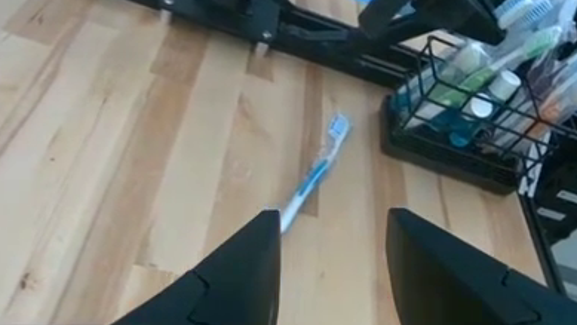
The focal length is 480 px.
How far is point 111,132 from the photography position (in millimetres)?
391

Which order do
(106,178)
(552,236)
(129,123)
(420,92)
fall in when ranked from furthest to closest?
1. (552,236)
2. (420,92)
3. (129,123)
4. (106,178)

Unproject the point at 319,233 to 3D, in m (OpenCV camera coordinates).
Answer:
(0.026, 0.058, 0.399)

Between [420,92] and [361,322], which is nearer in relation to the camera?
[361,322]

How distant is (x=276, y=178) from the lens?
0.421 metres

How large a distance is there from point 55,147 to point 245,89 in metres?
0.188

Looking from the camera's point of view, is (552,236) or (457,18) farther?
(552,236)

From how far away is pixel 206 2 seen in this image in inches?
19.98

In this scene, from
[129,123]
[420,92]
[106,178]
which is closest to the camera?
[106,178]

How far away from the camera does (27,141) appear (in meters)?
0.359

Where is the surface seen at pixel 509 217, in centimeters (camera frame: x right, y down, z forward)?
(22.9, 5.7, 49.5)

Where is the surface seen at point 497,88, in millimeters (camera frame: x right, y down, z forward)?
(205, -73, 464)

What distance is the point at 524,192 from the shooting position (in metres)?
0.526

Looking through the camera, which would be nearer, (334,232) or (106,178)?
(106,178)

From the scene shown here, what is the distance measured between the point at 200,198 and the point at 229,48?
0.203m

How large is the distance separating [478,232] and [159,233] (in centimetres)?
30.0

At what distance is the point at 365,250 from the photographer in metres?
0.403

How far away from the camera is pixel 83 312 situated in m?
0.298

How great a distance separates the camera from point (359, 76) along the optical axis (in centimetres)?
56.1

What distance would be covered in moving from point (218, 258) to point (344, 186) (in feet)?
1.210

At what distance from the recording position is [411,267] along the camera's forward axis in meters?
0.090

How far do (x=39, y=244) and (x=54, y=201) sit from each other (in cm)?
3.4
